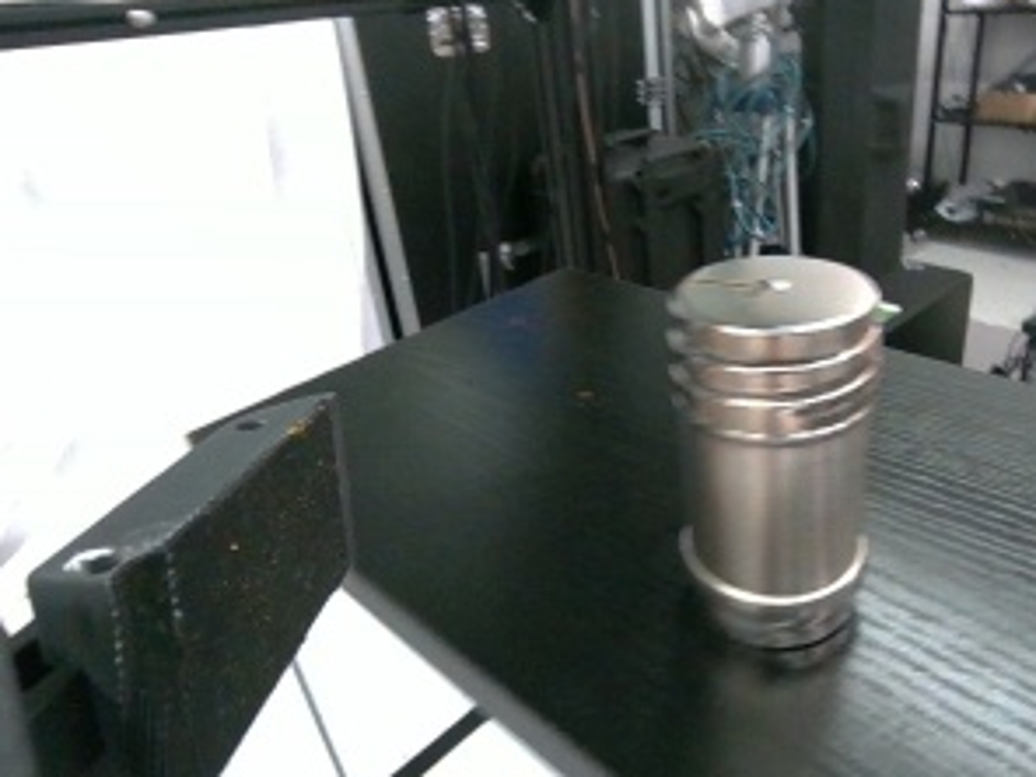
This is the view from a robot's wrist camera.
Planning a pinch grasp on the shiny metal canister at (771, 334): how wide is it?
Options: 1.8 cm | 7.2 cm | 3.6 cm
3.6 cm
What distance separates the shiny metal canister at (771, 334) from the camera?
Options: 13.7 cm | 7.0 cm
13.7 cm
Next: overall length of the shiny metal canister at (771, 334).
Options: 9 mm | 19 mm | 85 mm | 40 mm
85 mm
